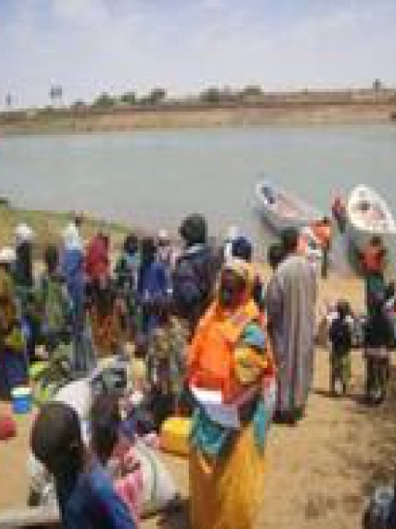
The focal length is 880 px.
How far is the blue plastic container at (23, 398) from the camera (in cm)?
821.1
